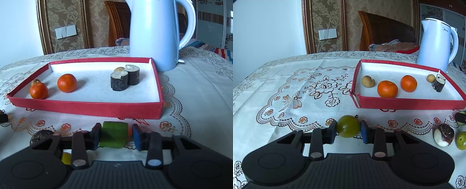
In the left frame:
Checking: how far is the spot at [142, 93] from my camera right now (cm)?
Its depth is about 24.7 cm.
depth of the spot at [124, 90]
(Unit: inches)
Its depth is about 10.3 in.
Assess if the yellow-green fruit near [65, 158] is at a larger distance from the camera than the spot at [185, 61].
nope
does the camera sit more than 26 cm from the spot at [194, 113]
nope
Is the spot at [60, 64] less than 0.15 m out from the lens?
nope
